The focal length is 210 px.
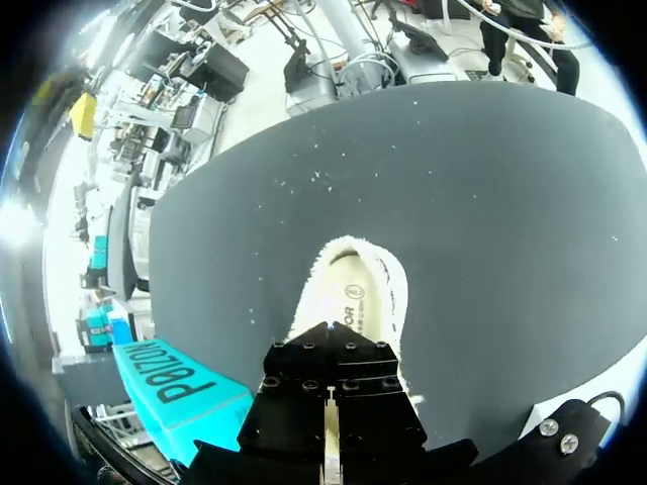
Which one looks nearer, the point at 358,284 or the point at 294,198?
the point at 358,284

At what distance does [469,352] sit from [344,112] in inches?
11.19

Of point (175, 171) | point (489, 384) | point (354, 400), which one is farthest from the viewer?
point (175, 171)

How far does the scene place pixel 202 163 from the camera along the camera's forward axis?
4.753ft

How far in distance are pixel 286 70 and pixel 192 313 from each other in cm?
91.7

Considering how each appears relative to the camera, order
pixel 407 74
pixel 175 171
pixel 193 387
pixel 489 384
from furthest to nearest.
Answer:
pixel 175 171, pixel 407 74, pixel 193 387, pixel 489 384

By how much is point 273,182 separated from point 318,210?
0.254 feet

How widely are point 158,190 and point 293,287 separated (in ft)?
9.743

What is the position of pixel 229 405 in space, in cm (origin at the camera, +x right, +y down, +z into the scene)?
(-13.6, 21.5, 21.0)

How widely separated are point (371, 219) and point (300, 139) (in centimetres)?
13.5

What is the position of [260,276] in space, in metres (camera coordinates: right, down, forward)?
(-0.083, 0.033, 0.247)

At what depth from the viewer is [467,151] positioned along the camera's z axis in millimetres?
158

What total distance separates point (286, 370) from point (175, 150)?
2.338m

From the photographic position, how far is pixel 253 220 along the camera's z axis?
0.845 ft

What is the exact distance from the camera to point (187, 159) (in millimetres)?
1603

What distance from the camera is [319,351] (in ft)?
0.270

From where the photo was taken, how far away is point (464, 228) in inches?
6.27

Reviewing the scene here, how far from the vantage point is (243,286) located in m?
0.259

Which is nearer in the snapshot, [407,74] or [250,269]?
[250,269]

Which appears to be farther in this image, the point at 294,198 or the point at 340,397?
the point at 294,198

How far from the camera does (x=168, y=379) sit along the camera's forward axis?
22.4 cm

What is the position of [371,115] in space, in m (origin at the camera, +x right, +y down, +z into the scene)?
(0.046, -0.146, 0.200)

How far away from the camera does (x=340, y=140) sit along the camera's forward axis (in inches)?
8.40
